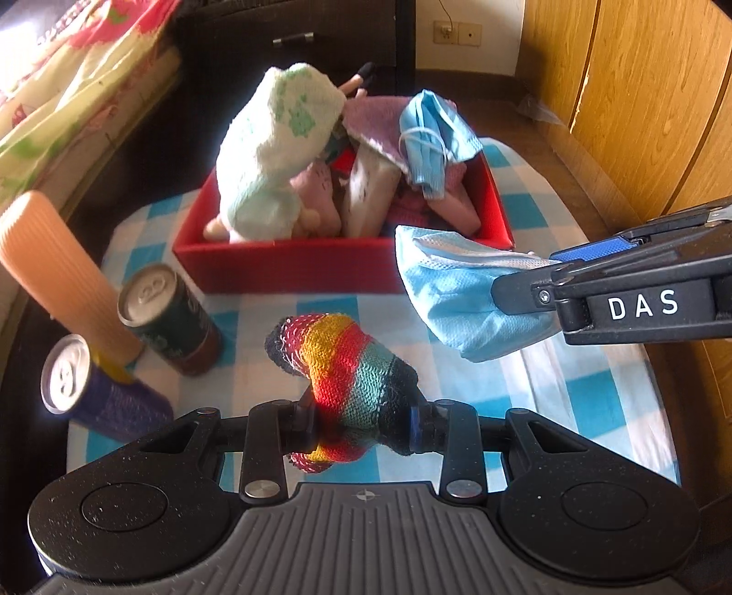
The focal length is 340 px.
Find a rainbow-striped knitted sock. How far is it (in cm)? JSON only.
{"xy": [364, 389], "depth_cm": 11.3}
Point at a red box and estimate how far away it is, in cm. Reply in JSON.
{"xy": [316, 265], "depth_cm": 27.4}
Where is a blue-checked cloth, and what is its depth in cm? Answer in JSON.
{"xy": [600, 393], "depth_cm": 24.2}
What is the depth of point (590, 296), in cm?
8.7
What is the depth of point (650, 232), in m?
0.121
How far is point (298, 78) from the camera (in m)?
0.220
